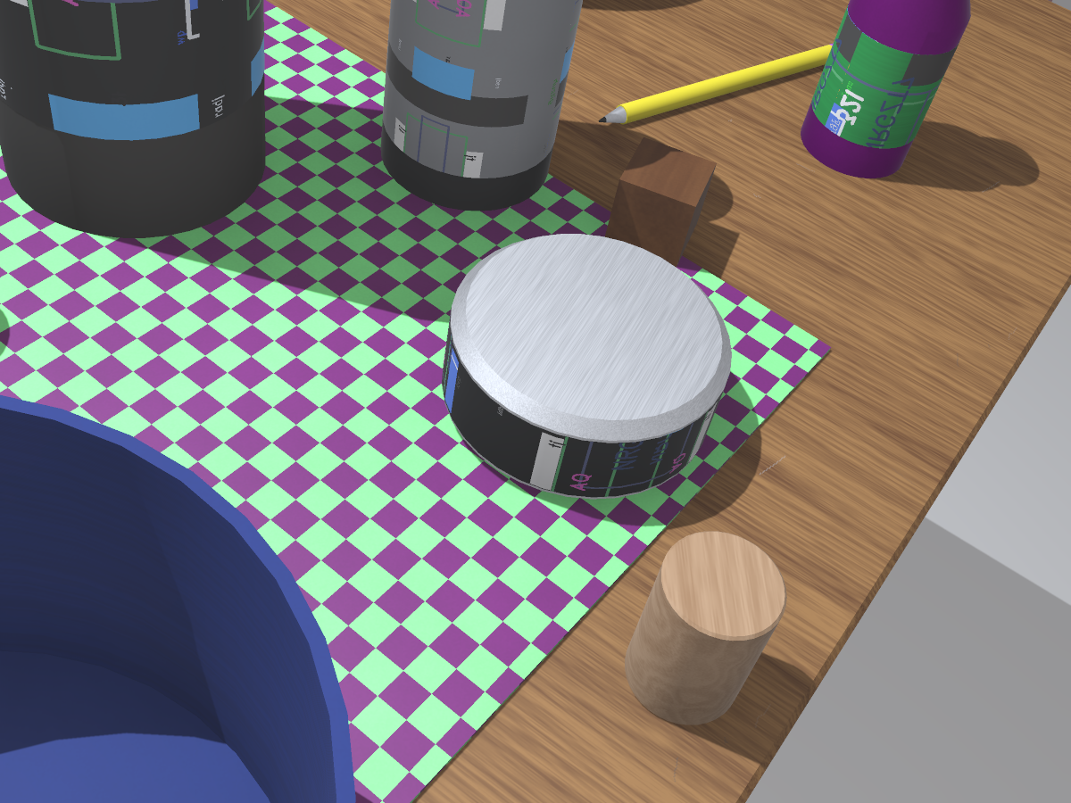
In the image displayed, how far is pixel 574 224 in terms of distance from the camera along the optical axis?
0.45m

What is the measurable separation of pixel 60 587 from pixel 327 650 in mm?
98

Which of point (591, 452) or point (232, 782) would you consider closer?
point (232, 782)

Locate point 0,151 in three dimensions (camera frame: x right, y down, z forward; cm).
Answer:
(-18.5, -8.6, 42.4)

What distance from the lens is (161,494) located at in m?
0.24

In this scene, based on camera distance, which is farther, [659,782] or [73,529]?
[659,782]

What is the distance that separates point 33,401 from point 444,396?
4.69 inches

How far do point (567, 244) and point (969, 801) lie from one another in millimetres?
1068

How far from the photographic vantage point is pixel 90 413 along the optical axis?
0.36 metres

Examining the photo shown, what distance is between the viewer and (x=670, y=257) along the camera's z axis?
0.44 metres

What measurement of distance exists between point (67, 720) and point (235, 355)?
0.418ft

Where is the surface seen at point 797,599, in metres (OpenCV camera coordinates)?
(0.075, 0.057, 0.353)

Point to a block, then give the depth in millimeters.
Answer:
(660,199), 421 millimeters

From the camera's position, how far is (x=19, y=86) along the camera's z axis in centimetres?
36.9

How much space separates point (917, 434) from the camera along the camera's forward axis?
403mm

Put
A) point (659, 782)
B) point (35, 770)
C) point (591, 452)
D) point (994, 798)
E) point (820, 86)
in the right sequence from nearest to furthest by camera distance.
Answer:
point (35, 770)
point (659, 782)
point (591, 452)
point (820, 86)
point (994, 798)

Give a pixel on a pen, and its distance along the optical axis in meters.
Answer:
[717,86], 0.509 meters

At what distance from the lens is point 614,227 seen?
17.17 inches

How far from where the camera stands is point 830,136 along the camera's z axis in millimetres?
487
